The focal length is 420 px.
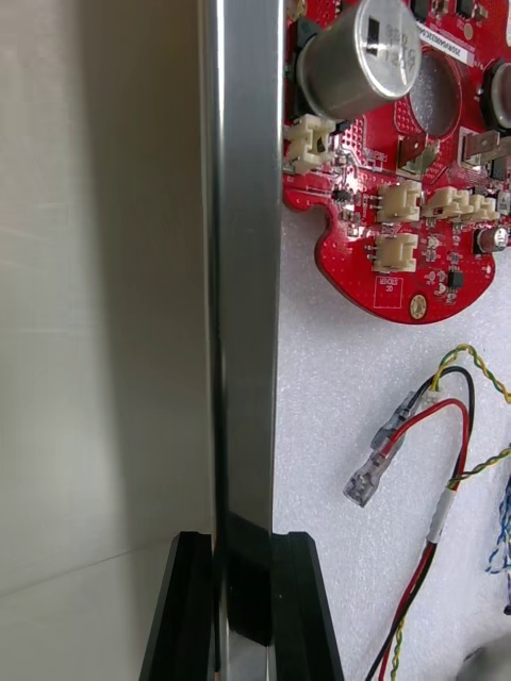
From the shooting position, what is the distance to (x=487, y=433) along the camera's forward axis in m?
0.246

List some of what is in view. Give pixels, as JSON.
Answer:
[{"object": "round red circuit board", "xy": [400, 227]}]

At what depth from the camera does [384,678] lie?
256 millimetres

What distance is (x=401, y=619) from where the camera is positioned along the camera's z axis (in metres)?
0.250

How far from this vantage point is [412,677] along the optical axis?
0.278 meters
